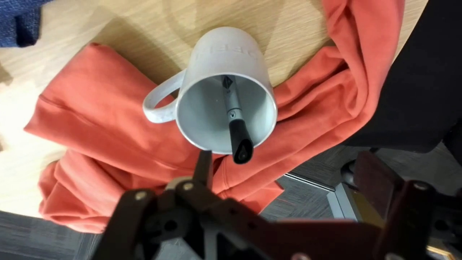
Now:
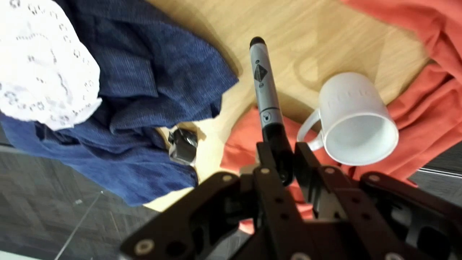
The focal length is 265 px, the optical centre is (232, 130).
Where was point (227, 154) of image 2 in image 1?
[40, 112]
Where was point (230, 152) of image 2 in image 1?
[45, 109]
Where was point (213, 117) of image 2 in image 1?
[22, 45]
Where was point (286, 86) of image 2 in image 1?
[150, 27]
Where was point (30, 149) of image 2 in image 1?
out of view
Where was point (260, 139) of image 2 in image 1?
[95, 96]
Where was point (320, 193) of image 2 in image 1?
on the gripper
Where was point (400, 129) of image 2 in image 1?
[279, 120]
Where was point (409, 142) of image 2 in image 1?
[285, 138]
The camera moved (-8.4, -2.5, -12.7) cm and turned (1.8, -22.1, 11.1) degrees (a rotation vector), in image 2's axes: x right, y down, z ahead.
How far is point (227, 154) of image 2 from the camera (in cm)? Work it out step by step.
In image 1: (40, 112)
Lens distortion: small
Corrected for the turn = (40, 112) rotated by (-1.8, 22.1, -11.1) degrees = (167, 145)
Parallax in x = 167 - 227 = -60 px
Pixels from centre = 167 - 232 = -65 px
Depth = (focal length * move right - pixels from centre * move ahead) / parallax = (265 * (-8.4) - (-65) * (-12.7)) / (-60) = (-2226 - 825.5) / (-60) = -3051.5 / (-60) = 50.9 cm
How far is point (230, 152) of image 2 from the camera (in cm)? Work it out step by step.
In image 1: (45, 109)
Lens distortion: small
Corrected for the turn = (45, 109) rotated by (-1.8, 22.1, -11.1) degrees = (170, 142)
Parallax in x = 170 - 230 = -60 px
Pixels from centre = 170 - 232 = -62 px
Depth = (focal length * move right - pixels from centre * move ahead) / parallax = (265 * (-8.4) - (-62) * (-12.7)) / (-60) = (-2226 - 787.4) / (-60) = -3013.4 / (-60) = 50.2 cm
